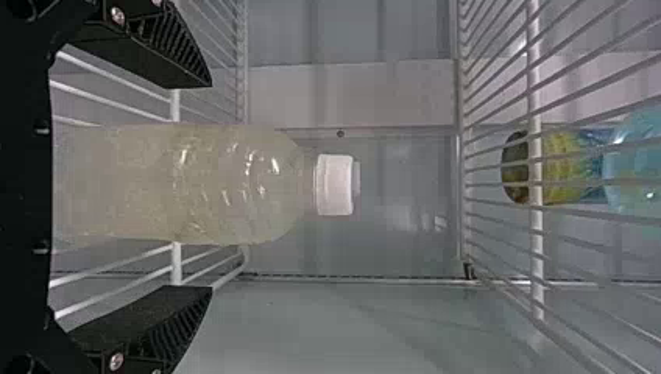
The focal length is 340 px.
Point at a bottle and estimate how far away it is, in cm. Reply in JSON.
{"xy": [186, 183], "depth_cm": 15.4}
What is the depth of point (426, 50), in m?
0.45
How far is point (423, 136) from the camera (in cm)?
44.8
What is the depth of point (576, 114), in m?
0.41
